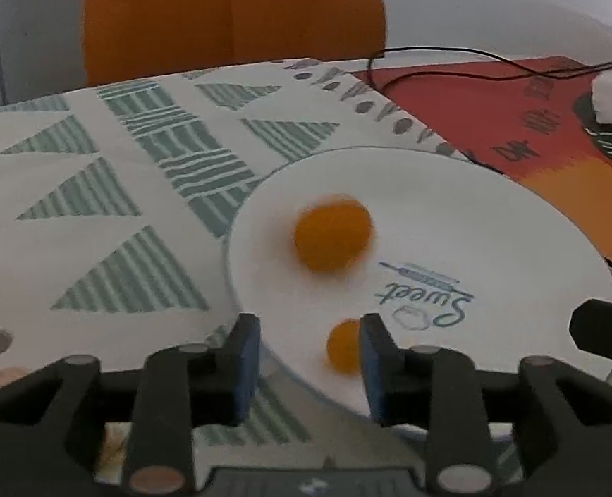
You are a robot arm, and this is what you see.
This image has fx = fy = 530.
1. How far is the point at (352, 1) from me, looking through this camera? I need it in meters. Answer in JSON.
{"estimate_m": 0.748}
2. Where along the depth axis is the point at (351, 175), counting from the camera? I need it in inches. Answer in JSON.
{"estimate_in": 12.5}
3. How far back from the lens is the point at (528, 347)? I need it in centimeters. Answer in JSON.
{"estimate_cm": 25.1}
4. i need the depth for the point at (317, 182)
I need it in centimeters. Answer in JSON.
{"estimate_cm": 30.4}
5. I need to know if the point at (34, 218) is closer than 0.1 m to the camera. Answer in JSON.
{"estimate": false}
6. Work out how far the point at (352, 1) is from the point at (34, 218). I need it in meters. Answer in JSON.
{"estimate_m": 0.632}
